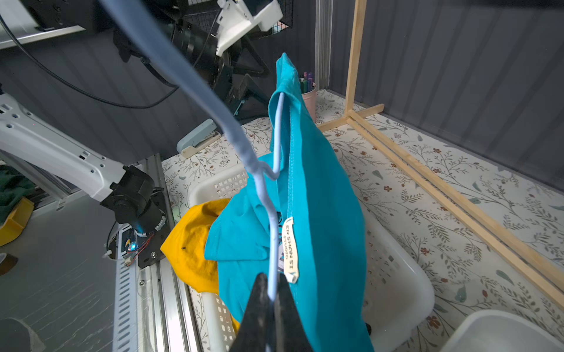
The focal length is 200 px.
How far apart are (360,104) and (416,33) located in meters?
0.254

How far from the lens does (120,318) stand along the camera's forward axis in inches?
13.95

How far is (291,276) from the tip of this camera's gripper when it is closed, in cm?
1.4

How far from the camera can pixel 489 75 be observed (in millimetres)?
435

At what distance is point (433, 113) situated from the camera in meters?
0.567

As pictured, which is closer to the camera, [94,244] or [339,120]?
[94,244]

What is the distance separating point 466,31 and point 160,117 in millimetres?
836

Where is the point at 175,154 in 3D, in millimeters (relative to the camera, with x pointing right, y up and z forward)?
(-364, 65, 735)

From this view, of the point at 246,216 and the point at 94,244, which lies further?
the point at 94,244

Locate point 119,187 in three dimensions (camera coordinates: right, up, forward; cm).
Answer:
(-29.0, -2.6, 37.1)

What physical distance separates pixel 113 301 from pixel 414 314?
1.620 ft

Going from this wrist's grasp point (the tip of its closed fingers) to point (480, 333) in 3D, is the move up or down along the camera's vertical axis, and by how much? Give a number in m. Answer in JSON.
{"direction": "down", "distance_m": 0.134}

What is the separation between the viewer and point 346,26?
684mm

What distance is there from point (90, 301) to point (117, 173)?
0.784 feet

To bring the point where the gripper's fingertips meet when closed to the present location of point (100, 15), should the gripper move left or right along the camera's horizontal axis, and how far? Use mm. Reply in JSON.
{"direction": "left", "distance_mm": 178}

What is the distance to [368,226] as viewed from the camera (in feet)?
0.989

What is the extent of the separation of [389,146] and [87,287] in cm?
73.5

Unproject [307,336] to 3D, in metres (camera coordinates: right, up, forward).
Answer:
(0.018, -0.081, 0.104)

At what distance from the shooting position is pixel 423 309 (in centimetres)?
21.8

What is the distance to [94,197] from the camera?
0.361m

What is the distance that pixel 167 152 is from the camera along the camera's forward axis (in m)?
0.720

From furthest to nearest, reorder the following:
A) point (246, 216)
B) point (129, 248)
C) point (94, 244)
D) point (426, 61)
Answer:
point (426, 61)
point (94, 244)
point (129, 248)
point (246, 216)

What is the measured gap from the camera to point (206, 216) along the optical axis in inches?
13.25

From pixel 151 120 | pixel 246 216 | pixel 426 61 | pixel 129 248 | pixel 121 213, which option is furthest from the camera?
pixel 151 120

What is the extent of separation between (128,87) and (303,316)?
2.298 feet

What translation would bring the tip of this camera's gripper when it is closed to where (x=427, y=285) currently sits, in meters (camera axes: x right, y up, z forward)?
(0.179, -0.072, 0.135)

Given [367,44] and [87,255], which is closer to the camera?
[87,255]
